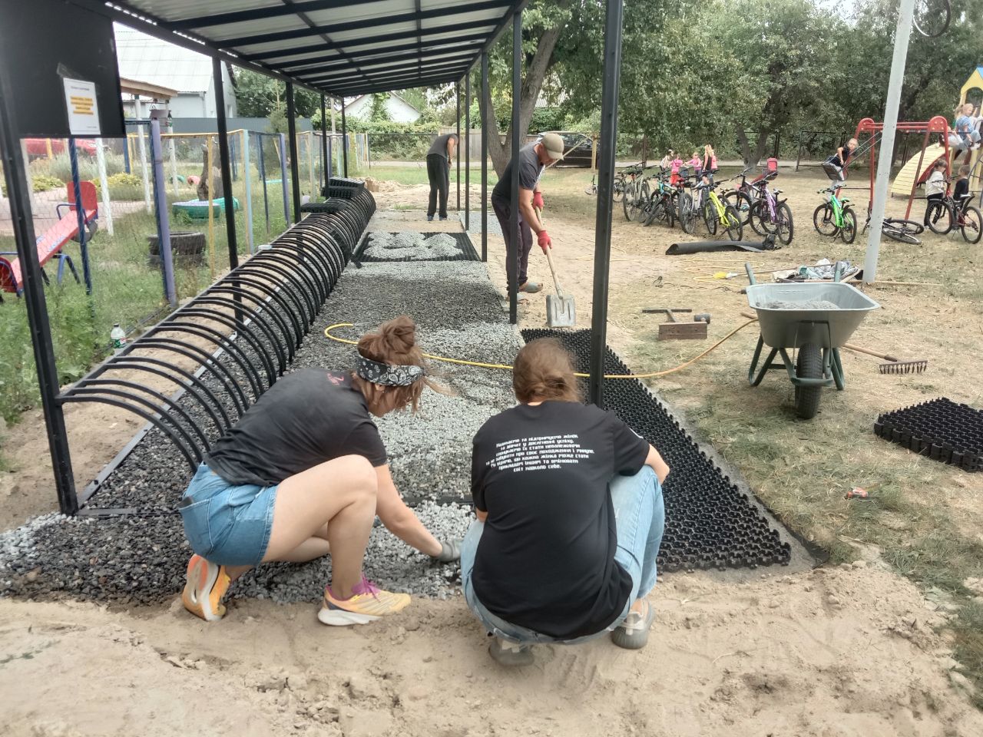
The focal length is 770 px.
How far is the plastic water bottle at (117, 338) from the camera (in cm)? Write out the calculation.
Edges: (114, 323), (119, 352)
Real size: about 24.1 cm
Apparent size = sqrt((119 - 114)^2 + (352 - 323)^2) = 29 px
Distance = focal length * real size / apparent size = 770 * 24.1 / 29 = 639.9 cm
